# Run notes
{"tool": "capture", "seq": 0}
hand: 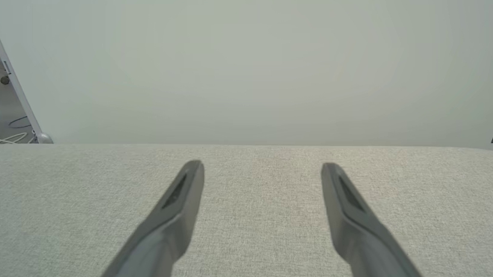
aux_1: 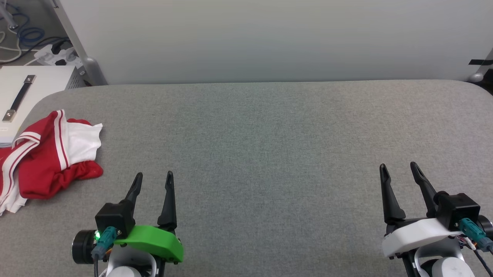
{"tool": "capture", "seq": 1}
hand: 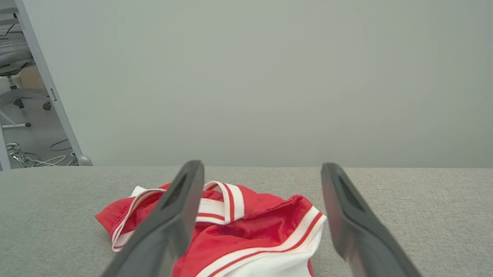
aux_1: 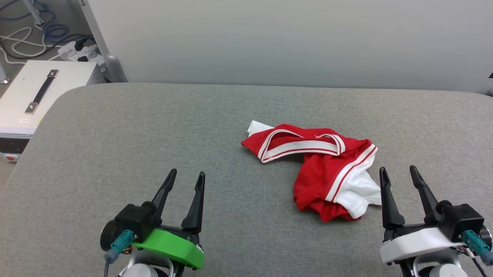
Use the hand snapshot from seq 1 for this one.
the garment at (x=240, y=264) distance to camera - 21.1 cm
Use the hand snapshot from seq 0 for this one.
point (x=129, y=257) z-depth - 7.0 cm
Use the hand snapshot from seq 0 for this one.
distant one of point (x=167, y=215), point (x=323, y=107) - Point (x=323, y=107)
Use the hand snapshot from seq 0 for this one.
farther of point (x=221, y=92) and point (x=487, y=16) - Point (x=221, y=92)
